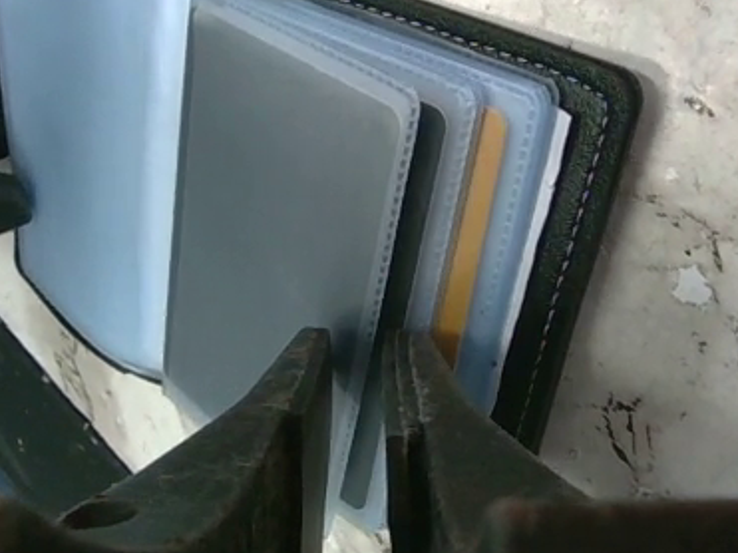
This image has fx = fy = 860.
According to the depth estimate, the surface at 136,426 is 0.24 m from the camera.
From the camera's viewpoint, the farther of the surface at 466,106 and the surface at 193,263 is the surface at 193,263.
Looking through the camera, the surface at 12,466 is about 0.29 m away.
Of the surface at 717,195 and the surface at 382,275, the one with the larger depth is the surface at 382,275.
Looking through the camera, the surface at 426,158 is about 0.14 m away.
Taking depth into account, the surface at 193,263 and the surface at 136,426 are 0.07 m apart.
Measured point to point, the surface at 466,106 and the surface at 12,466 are 0.23 m apart.
